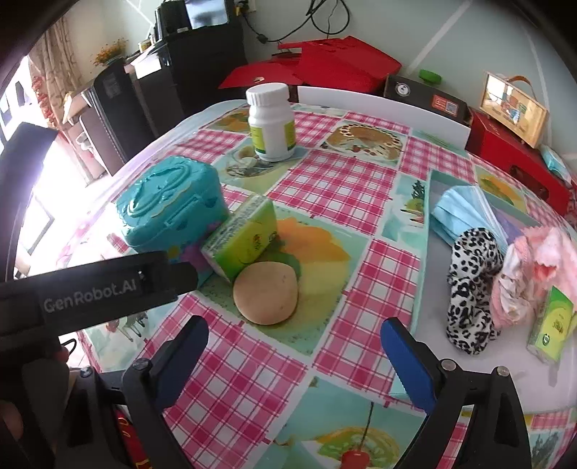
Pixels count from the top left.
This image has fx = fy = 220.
> I need to know which of the white pill bottle located at x=271, y=120 and the tan round sponge located at x=266, y=293 is farther from the camera.
the white pill bottle
> I need to know which of the black box located at x=425, y=94 and the leopard scrunchie located at x=470, y=288 is farther from the camera.
the black box
> I need to know which of the blue face mask located at x=459, y=213 and the teal plastic case located at x=169, y=207 is farther from the camera.
the blue face mask
> Grasp planning: width of the tan round sponge located at x=266, y=293? A rough figure will do.
approx. 5 cm
